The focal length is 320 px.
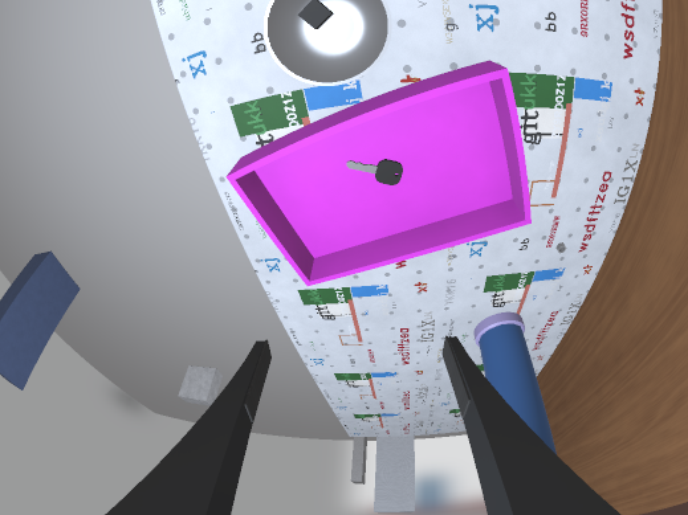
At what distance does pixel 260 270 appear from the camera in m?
0.43

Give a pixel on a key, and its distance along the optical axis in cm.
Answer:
(381, 170), 30.8 cm

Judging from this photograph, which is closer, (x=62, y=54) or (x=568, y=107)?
(x=568, y=107)

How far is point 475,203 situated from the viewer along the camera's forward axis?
0.33m

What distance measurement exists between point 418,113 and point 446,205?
112mm

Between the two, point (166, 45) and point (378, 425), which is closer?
point (166, 45)

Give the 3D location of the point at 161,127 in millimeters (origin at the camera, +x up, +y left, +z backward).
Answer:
(563, 803, -1140)

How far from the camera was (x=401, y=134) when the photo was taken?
0.931 ft

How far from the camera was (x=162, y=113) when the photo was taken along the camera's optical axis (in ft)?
3.59

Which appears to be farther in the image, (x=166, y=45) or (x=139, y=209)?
(x=139, y=209)

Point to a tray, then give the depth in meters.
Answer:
[431,195], 0.327 meters

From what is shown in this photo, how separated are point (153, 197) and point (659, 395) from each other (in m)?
1.99

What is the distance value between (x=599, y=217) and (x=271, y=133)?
16.61 inches

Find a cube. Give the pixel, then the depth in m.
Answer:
(316, 13), 0.195 m

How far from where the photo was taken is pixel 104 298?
212.8cm

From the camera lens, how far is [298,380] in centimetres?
265.5

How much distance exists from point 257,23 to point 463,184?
0.26 meters

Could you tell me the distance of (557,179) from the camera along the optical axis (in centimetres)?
29.7

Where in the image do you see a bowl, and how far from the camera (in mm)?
(338,36), 223 mm

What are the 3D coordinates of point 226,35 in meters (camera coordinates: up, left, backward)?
(0.203, 0.109, -0.225)

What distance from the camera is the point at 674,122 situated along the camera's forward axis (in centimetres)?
27.8
